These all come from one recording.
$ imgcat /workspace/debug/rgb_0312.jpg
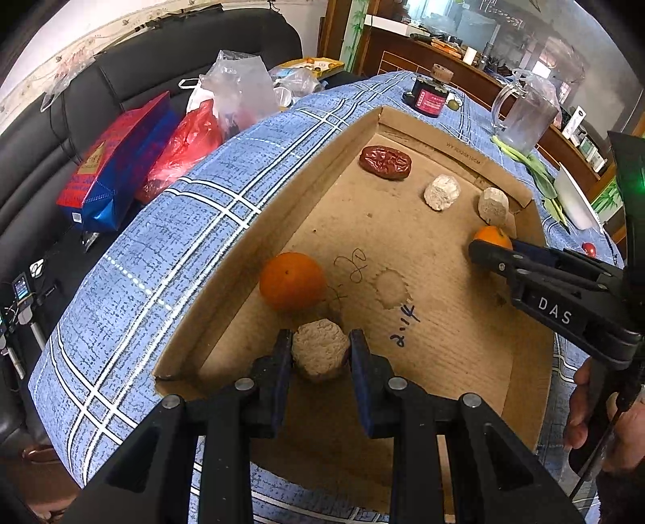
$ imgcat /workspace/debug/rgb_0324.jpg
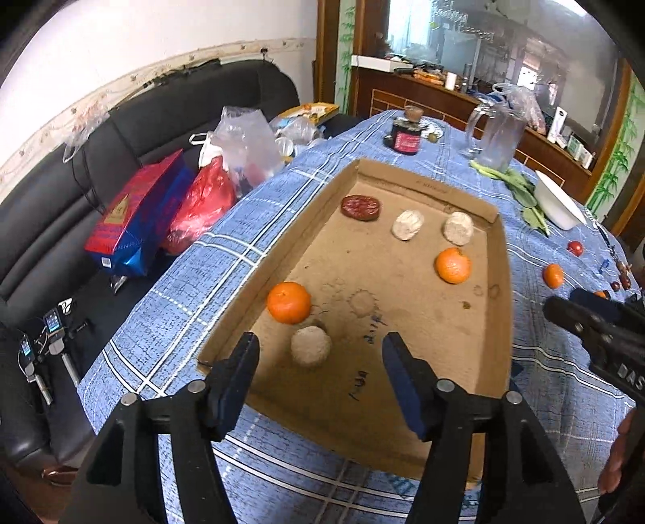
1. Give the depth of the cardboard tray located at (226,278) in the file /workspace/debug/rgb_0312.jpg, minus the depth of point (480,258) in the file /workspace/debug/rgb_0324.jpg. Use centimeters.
-13.6 centimeters
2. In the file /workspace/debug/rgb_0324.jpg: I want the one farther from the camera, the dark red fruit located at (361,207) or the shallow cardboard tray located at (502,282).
the dark red fruit
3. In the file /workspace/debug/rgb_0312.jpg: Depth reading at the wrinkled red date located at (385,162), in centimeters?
18.6 centimeters
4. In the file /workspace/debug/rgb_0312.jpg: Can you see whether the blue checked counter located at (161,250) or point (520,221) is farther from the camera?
point (520,221)
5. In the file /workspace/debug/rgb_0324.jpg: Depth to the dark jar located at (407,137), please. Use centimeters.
36.9 centimeters
